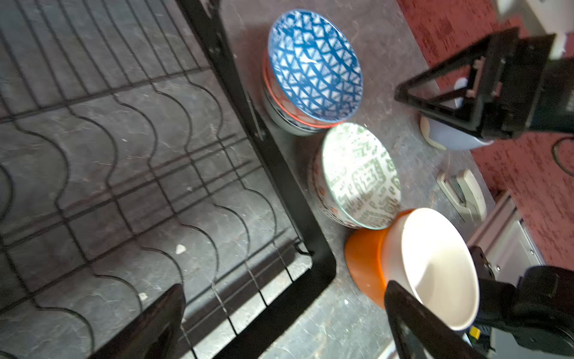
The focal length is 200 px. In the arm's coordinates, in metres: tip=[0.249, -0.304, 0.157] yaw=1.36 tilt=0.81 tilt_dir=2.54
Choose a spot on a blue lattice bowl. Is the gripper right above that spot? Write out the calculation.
Blue lattice bowl: pixel (313, 65)
Where the gripper would land: (234, 261)
Offset right in the image ~ 0.078 m
Offset up in the image ~ 0.223 m
Image right, in the arm's axes = (cos(yaw), sin(yaw)) = (cos(1.36), sin(1.36)) = (0.209, 0.978)
Image up, in the arm's axes = (-sin(yaw), cos(yaw)) = (-0.978, 0.209)
Move = offset right * image right + offset up * image up = 0.078 * (0.209, 0.978) + 0.223 * (-0.978, 0.209) = (-0.202, 0.123) m
Goal = tip + move = (0.249, -0.304) + (-0.202, 0.123) = (0.047, -0.181) m
Length of the move = sqrt((-0.202)**2 + 0.123**2) = 0.237 m
Lined up (within 0.02 m)? 0.237 >= 0.02, so no
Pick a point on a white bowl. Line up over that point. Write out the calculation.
White bowl: pixel (435, 267)
Where the gripper would land: (234, 261)
Offset right in the image ~ 0.236 m
Offset up in the image ~ -0.011 m
Image right, in the arm's axes = (cos(yaw), sin(yaw)) = (cos(1.36), sin(1.36)) = (0.209, 0.978)
Image up, in the arm's axes = (-sin(yaw), cos(yaw)) = (-0.978, 0.209)
Move = offset right * image right + offset up * image up = 0.236 * (0.209, 0.978) + (-0.011) * (-0.978, 0.209) = (0.060, 0.229) m
Goal = tip + move = (0.249, -0.304) + (0.060, 0.229) = (0.309, -0.075) m
Length of the move = sqrt(0.060**2 + 0.229**2) = 0.237 m
Already lined up (within 0.02 m)? 0.237 >= 0.02, so no
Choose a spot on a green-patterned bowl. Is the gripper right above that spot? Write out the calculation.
Green-patterned bowl: pixel (360, 174)
Where the gripper would land: (234, 261)
Offset right in the image ~ 0.158 m
Offset up in the image ~ 0.101 m
Image right, in the arm's axes = (cos(yaw), sin(yaw)) = (cos(1.36), sin(1.36)) = (0.209, 0.978)
Image up, in the arm's axes = (-sin(yaw), cos(yaw)) = (-0.978, 0.209)
Move = offset right * image right + offset up * image up = 0.158 * (0.209, 0.978) + 0.101 * (-0.978, 0.209) = (-0.066, 0.176) m
Goal = tip + move = (0.249, -0.304) + (-0.066, 0.176) = (0.183, -0.128) m
Length of the move = sqrt((-0.066)**2 + 0.176**2) = 0.188 m
Lined up (within 0.02 m)? 0.188 >= 0.02, so no
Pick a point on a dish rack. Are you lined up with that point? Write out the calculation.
Dish rack: pixel (310, 223)
Where the gripper would land: (234, 261)
Offset right in the image ~ 0.068 m
Offset up in the image ~ 0.037 m
Image right, in the arm's axes = (cos(yaw), sin(yaw)) = (cos(1.36), sin(1.36)) = (0.209, 0.978)
Image up, in the arm's axes = (-sin(yaw), cos(yaw)) = (-0.978, 0.209)
Move = offset right * image right + offset up * image up = 0.068 * (0.209, 0.978) + 0.037 * (-0.978, 0.209) = (-0.022, 0.074) m
Goal = tip + move = (0.249, -0.304) + (-0.022, 0.074) = (0.227, -0.230) m
Length of the move = sqrt((-0.022)**2 + 0.074**2) = 0.077 m
Lined up (within 0.02 m)? 0.077 >= 0.02, so no
